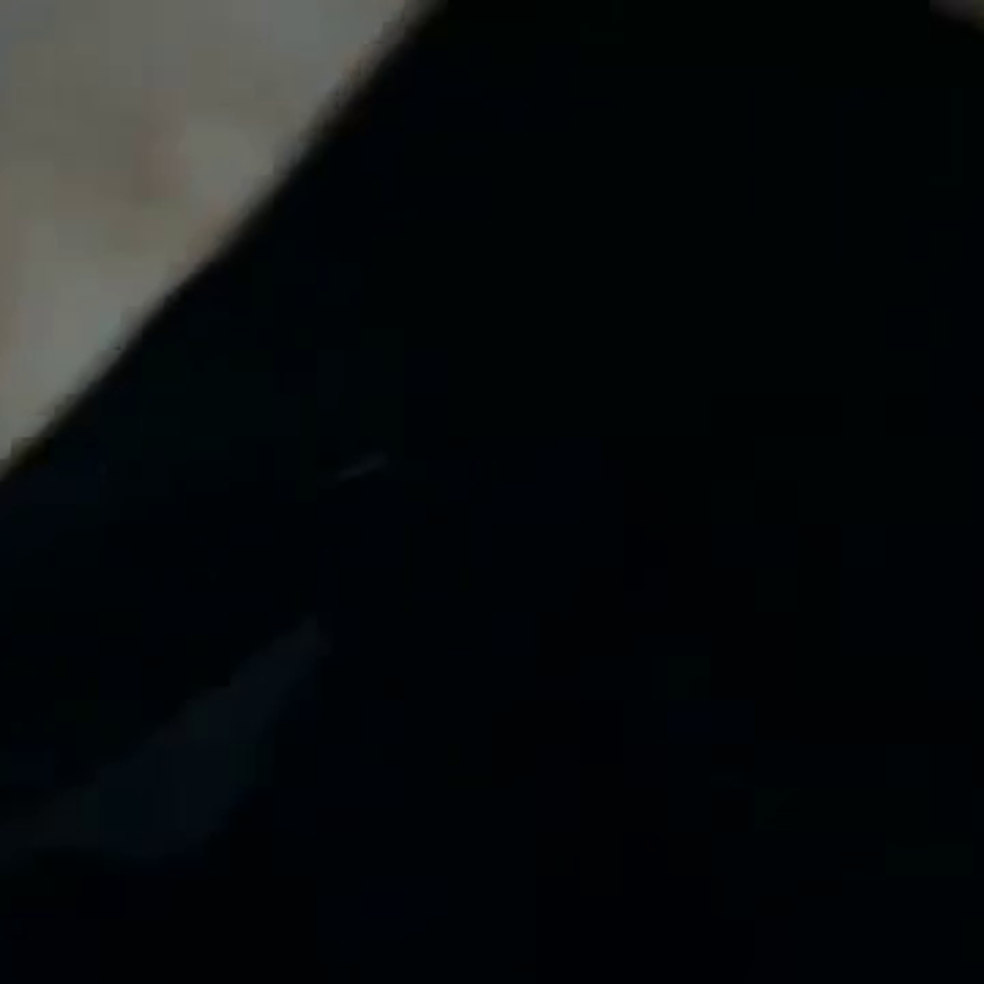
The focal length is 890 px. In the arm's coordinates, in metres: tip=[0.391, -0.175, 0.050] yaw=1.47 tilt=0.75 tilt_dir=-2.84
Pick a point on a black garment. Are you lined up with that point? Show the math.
Black garment: pixel (608, 599)
Spot straight below the gripper: (572, 689)
Gap right in the picture ≈ 0.007 m
Gap up in the picture ≈ 0.016 m
Picture right, in the arm's axes = (cos(yaw), sin(yaw)) = (cos(1.47), sin(1.47)) = (0.101, 0.995)
Picture up, in the arm's axes = (-sin(yaw), cos(yaw)) = (-0.995, 0.101)
Move = gap right * picture right + gap up * picture up = 0.007 * (0.101, 0.995) + 0.016 * (-0.995, 0.101) = (-0.015, 0.009) m
New position = tip + move = (0.391, -0.175) + (-0.015, 0.009) = (0.376, -0.166) m
Distance to move = sqrt((-0.015)^2 + 0.009^2) = 0.017 m
Lined up (within 0.02 m)? 0.017 < 0.02, so yes
